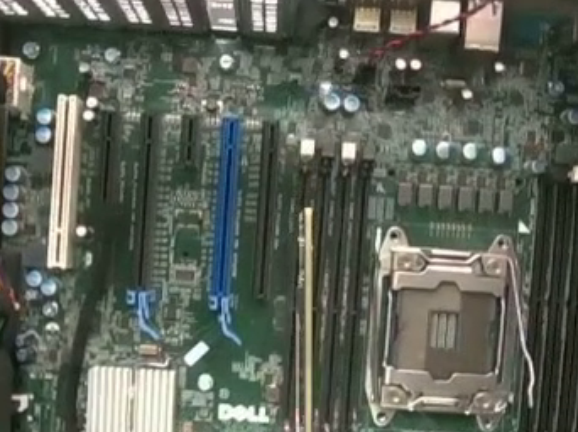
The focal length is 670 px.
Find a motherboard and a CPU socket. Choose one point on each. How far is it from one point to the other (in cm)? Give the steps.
Motherboard: at (362, 235), depth ~ 34.6 cm
CPU socket: at (436, 323), depth ~ 34.7 cm
Difference across the image ~ 6.0 cm
Depth difference = 34.7 - 34.6 = 0.1 cm
Distance = sqrt(difference across the image**2 + depth difference**2) = sqrt(6.0**2 + 0.1**2) = 6.0 cm
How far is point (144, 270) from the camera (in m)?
0.341
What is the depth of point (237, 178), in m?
0.344
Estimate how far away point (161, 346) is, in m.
0.348
